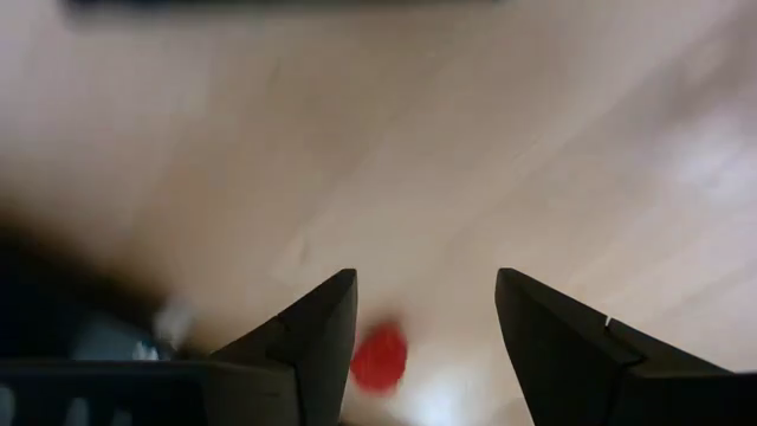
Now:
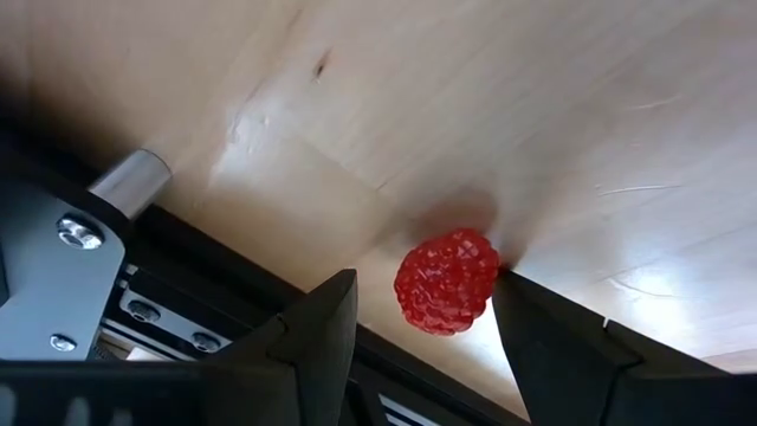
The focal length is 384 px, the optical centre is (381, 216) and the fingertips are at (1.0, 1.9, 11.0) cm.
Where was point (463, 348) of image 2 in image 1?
[387, 407]
